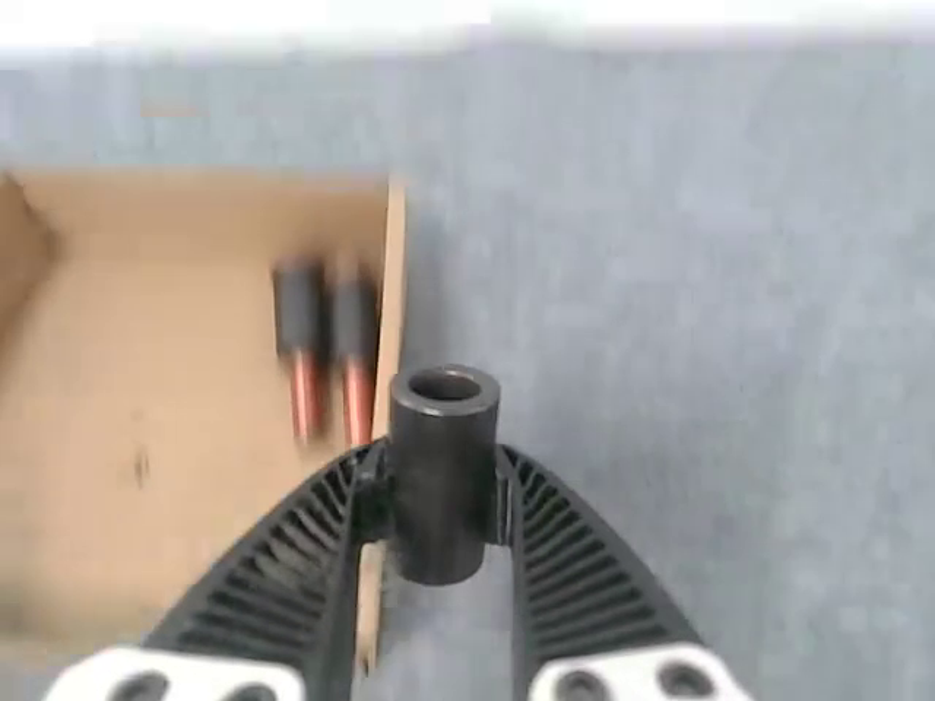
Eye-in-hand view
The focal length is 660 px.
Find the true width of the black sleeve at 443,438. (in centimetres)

1.9

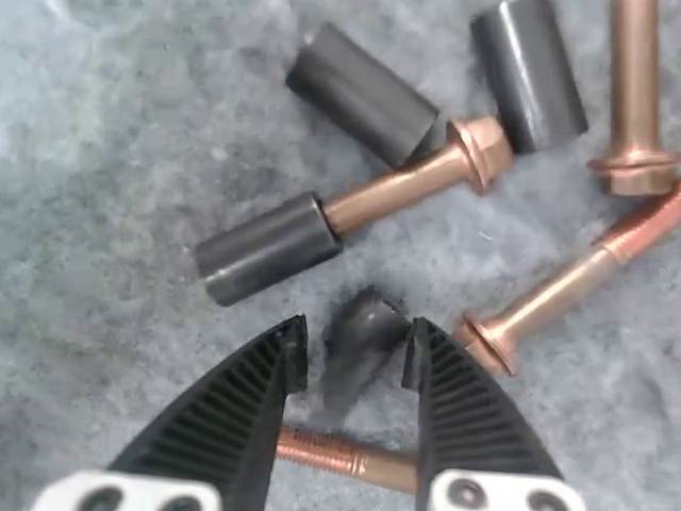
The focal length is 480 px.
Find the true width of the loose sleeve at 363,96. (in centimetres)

1.8

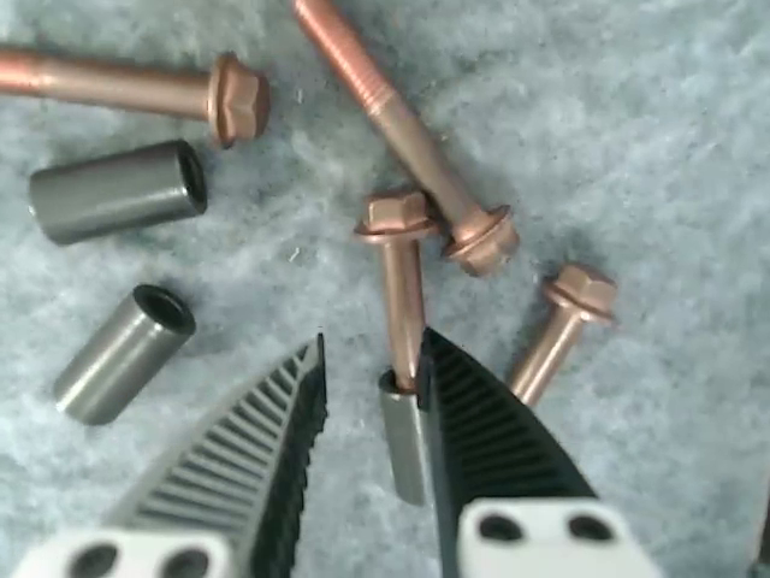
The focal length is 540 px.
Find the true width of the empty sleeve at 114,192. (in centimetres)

1.6

